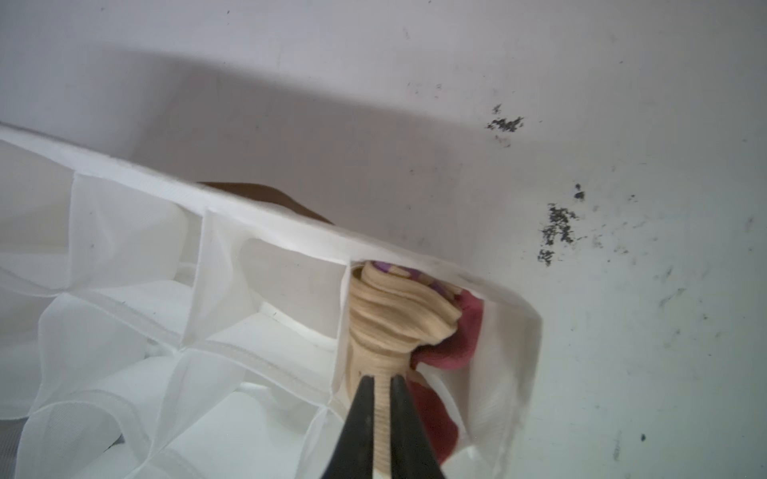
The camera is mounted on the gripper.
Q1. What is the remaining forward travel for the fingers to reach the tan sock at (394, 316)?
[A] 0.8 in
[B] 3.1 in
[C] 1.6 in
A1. C

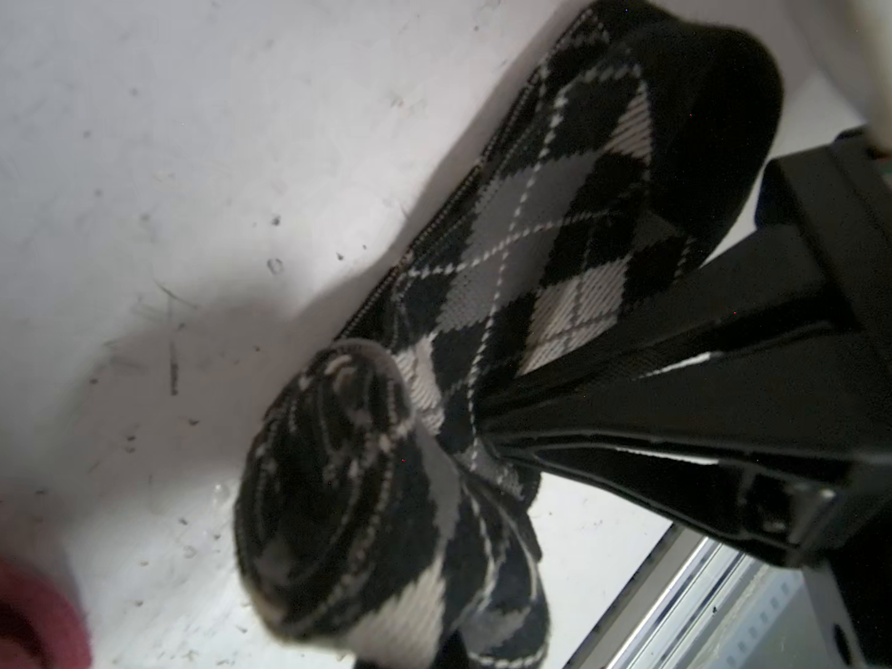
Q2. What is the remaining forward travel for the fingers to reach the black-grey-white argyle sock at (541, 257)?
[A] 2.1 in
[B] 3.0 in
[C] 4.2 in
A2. A

